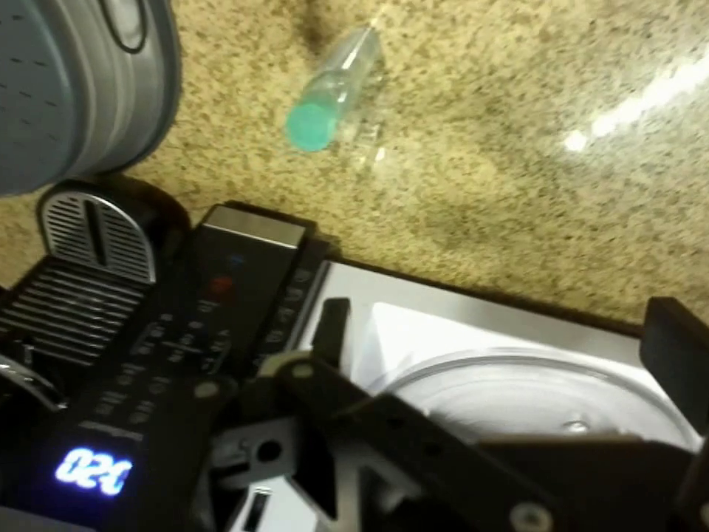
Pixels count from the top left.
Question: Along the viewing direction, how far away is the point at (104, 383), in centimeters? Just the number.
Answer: 30.8

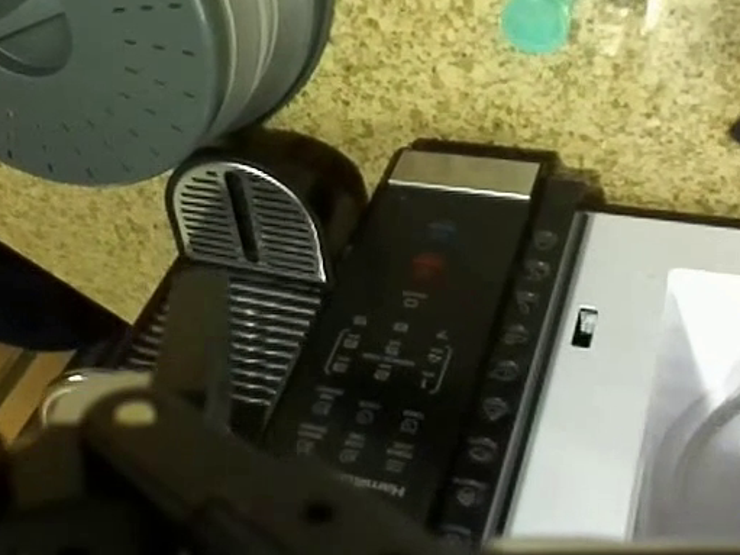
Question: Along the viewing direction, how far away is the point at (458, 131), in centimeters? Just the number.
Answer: 55.3

